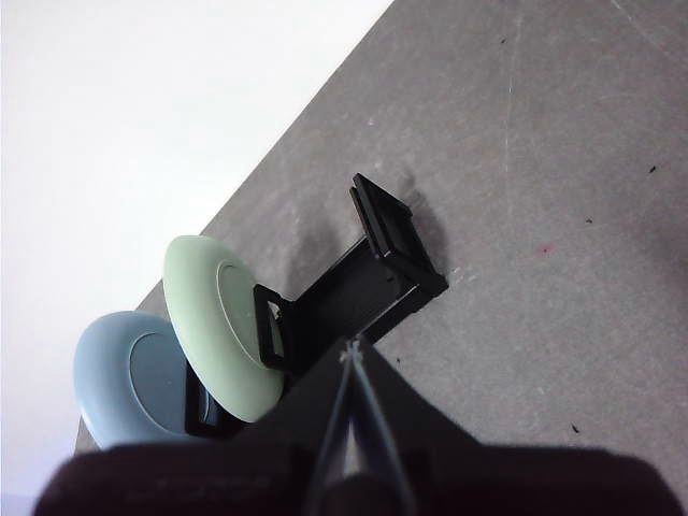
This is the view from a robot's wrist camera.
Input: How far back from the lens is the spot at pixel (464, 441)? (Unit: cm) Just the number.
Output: 7.7
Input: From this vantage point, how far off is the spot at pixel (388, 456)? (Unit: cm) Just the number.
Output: 8.1
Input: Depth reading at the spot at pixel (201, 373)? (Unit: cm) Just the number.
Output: 39.0
